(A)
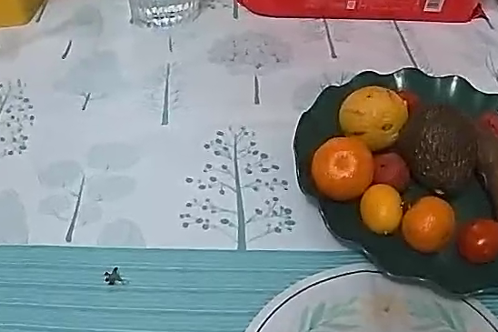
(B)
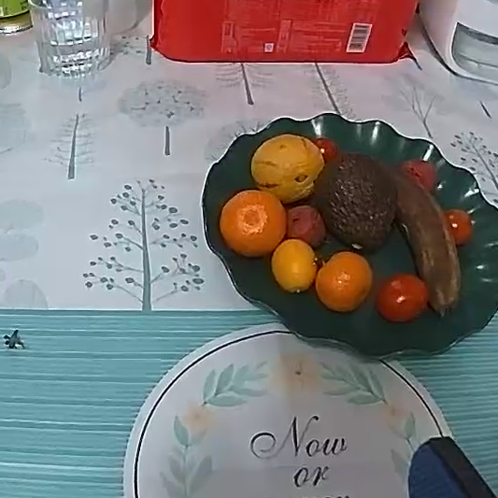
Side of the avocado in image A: right.
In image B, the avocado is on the right.
